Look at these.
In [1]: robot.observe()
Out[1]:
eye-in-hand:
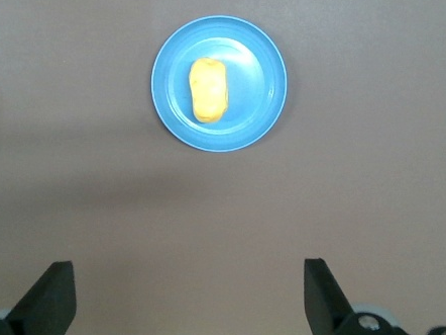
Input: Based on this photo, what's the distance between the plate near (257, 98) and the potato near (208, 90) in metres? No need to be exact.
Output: 0.09 metres.
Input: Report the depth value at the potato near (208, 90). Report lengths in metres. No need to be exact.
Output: 0.54 metres.
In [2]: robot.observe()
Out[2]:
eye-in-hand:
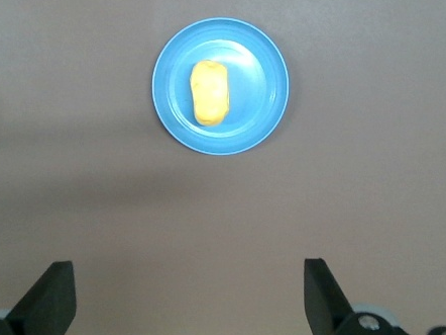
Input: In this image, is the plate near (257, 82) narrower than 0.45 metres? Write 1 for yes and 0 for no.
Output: 1
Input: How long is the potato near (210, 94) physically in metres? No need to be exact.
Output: 0.09 metres.
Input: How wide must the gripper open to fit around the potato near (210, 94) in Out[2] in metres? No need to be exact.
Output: 0.05 metres.
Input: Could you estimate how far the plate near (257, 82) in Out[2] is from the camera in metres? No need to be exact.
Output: 0.58 metres.
